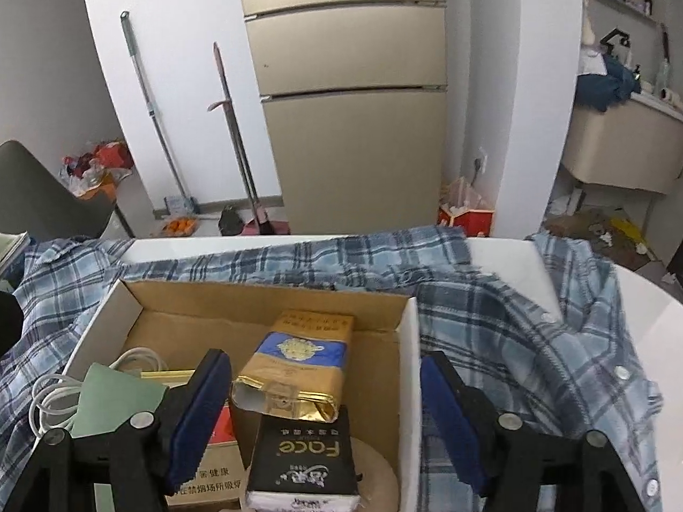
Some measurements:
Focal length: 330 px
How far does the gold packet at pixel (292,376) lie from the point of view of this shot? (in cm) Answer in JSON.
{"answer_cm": 16.9}

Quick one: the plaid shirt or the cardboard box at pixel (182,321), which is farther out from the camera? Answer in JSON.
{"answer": "cardboard box"}

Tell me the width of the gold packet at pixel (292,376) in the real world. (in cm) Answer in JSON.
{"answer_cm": 5.3}

